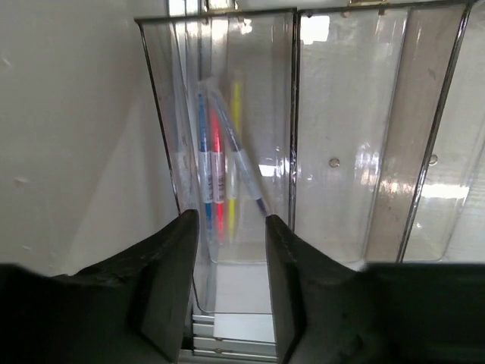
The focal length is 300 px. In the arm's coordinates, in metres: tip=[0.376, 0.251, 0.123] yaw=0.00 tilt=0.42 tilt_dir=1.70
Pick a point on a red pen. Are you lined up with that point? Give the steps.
Red pen: pixel (217, 152)
Where the gripper would land: (243, 147)
Error right in the image: about -0.020 m
Error up in the image: about -0.003 m
Image right, in the arm's axes = (cos(yaw), sin(yaw)) = (cos(0.00), sin(0.00)) = (1.000, 0.000)
Image up, in the arm's axes = (-sin(yaw), cos(yaw)) = (0.000, 1.000)
Move = error right * image right + error up * image up = -0.020 * (1.000, 0.000) + (-0.003) * (0.000, 1.000) = (-0.020, -0.003) m
Target = tip + move = (0.376, 0.251) + (-0.020, -0.003) = (0.356, 0.248) m
Distance to move = sqrt((-0.020)^2 + (-0.003)^2) = 0.02022 m
Lined up (within 0.02 m)? 0.02022 >= 0.02, so no
